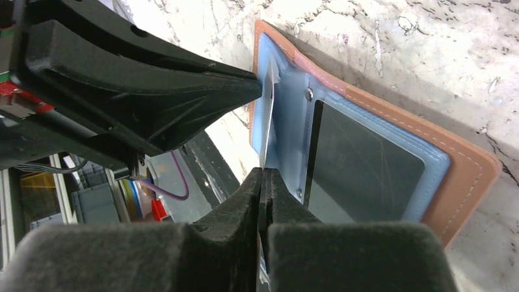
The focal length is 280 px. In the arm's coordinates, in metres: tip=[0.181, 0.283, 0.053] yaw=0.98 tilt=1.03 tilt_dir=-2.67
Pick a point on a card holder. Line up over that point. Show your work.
Card holder: at (473, 170)
Where the gripper would land: (314, 154)
Error right in the image ~ 0.080 m
Error up in the image ~ 0.028 m (as if seen from straight overhead; perspective puts the point's pixel below the landing spot)
Image right, in the arm's axes = (cos(yaw), sin(yaw)) = (cos(0.98), sin(0.98)) = (0.557, 0.830)
Image up, in the arm's axes = (-sin(yaw), cos(yaw)) = (-0.830, 0.557)
Move = error right * image right + error up * image up = 0.080 * (0.557, 0.830) + 0.028 * (-0.830, 0.557) = (0.021, 0.082) m
Goal = tip + move = (0.181, 0.283) + (0.021, 0.082) = (0.202, 0.365) m
Length of the move = sqrt(0.021**2 + 0.082**2) = 0.085 m
Lined up before moving (within 0.02 m)? 0.085 >= 0.02, so no
